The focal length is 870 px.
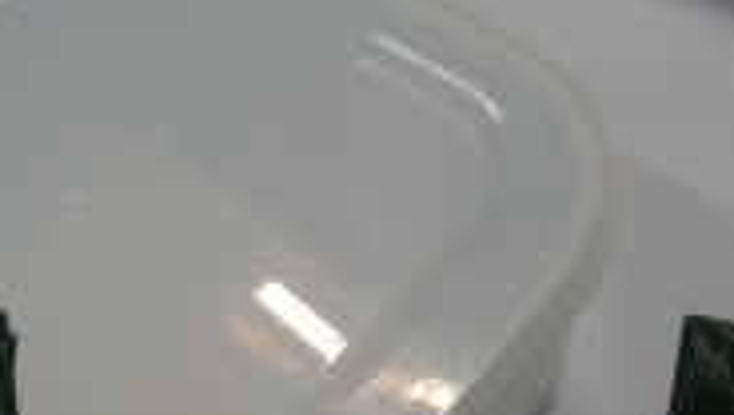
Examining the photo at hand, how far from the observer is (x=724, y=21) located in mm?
213

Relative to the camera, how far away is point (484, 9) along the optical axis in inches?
8.94

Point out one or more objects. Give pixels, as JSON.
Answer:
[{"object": "container", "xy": [181, 197]}]

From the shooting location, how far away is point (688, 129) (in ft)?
0.646

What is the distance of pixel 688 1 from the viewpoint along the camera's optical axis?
218mm

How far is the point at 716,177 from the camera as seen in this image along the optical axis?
189 mm

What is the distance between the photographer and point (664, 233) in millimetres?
182

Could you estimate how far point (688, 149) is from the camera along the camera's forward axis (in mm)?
194

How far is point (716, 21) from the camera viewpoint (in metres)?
0.213

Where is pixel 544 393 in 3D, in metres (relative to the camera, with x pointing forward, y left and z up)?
(0.165, -0.033, -0.035)

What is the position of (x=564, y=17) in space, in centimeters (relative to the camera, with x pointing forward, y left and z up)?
(22.1, -4.6, 4.4)
